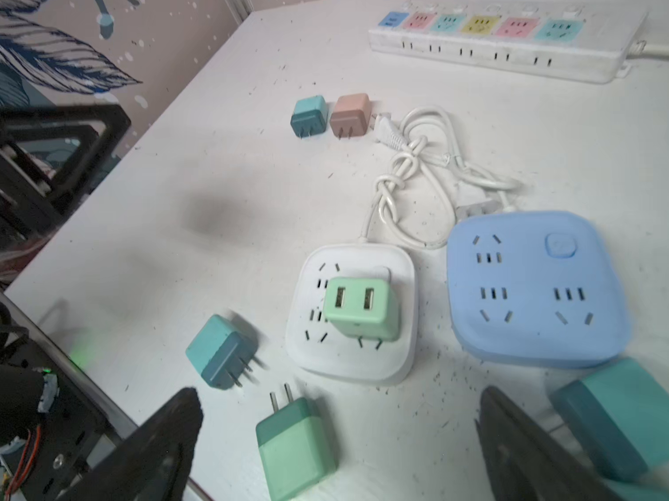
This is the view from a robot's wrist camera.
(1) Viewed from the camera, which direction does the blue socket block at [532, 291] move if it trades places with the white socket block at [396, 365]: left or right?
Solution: left
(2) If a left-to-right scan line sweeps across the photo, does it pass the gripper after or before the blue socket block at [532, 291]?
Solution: before
